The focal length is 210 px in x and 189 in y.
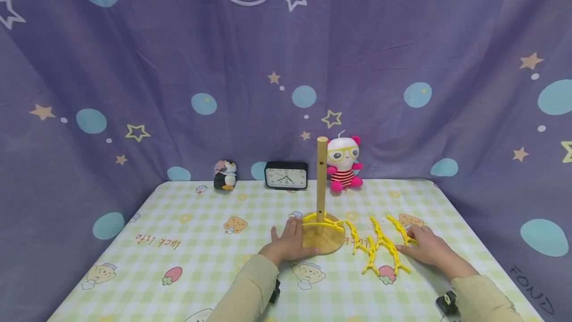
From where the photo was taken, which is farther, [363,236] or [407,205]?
[407,205]

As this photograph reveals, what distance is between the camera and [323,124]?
2.272 ft

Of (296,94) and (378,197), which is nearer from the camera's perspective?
(296,94)

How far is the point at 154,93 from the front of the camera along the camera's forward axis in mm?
616

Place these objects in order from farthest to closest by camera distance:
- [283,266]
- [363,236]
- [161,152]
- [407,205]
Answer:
[161,152] → [407,205] → [363,236] → [283,266]

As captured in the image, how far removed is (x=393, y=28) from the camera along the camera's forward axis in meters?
0.503

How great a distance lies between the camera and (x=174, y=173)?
31.00 inches

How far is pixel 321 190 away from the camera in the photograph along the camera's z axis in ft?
1.523

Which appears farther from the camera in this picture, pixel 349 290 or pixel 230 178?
pixel 230 178

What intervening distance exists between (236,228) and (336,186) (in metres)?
0.342

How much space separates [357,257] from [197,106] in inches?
25.50

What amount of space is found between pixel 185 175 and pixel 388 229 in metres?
0.710

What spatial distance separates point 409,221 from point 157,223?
74.9cm

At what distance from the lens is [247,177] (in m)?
0.794

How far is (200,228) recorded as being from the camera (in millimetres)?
624

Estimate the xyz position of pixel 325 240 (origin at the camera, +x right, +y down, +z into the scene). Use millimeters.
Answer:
(88, 234, 563)

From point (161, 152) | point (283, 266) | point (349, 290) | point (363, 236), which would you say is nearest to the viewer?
point (349, 290)

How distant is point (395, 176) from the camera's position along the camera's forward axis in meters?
0.767

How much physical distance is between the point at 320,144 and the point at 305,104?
303 millimetres

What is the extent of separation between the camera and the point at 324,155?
399mm

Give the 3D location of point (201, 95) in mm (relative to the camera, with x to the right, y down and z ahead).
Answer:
(-268, -214, 629)

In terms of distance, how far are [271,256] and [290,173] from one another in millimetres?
329

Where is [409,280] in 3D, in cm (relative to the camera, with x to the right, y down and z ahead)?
(26.5, 29.9, 48.3)
